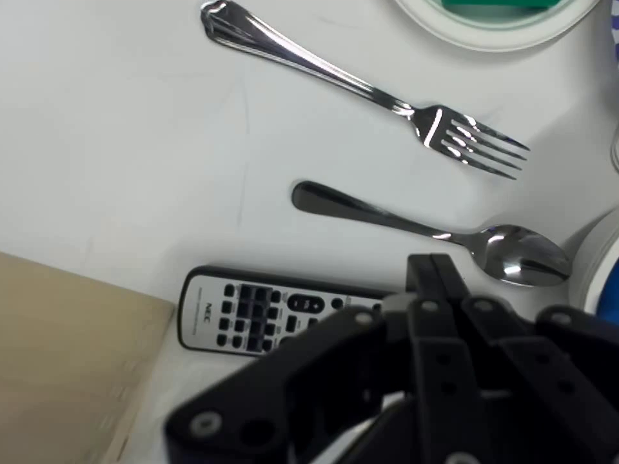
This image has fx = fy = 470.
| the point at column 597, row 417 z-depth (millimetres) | 75 |
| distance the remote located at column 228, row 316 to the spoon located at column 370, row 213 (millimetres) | 100 |
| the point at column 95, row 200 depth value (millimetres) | 266 |
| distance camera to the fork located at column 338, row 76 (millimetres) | 254 |
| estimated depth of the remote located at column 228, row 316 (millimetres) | 264 |
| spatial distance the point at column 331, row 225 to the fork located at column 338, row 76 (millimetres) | 84 |
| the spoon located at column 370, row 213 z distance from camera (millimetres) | 277 |
